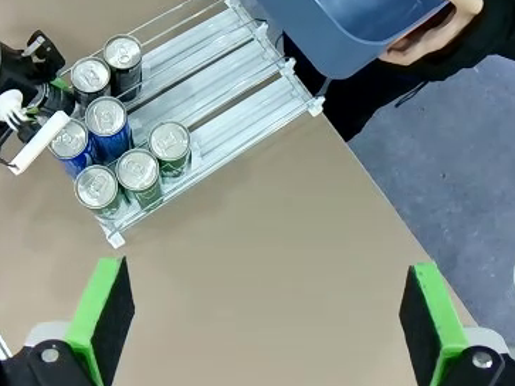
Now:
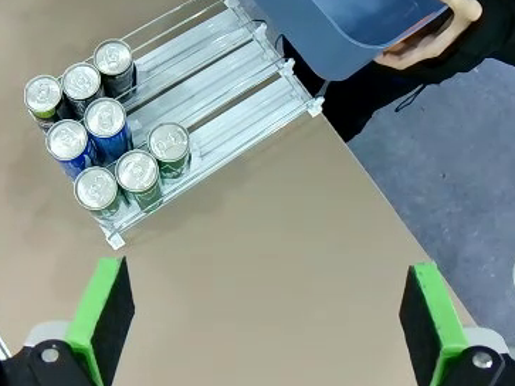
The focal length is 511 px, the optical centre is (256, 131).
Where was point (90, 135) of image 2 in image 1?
[90, 134]
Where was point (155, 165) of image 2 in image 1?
[155, 164]
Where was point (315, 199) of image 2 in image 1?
[316, 198]
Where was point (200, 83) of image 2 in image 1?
[201, 82]
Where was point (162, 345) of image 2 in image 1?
[162, 344]
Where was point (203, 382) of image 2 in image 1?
[204, 381]
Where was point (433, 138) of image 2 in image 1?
[433, 138]
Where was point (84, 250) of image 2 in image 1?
[84, 249]
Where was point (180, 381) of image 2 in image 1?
[181, 380]
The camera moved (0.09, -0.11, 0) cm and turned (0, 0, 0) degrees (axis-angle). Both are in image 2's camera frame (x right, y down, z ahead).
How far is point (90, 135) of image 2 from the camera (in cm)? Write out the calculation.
In image 1: (90, 134)
Lens distortion: too large to triangulate
Depth by eye ≈ 61.1 cm
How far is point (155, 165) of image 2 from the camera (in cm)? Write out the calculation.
In image 1: (155, 164)
Lens distortion: small
With the camera's turn undone = (155, 164) rotated by (0, 0, 0) degrees = (155, 164)
Parallax in y = 164 − 165 = -1 px, too small to triangulate
Depth by eye ≈ 60.1 cm
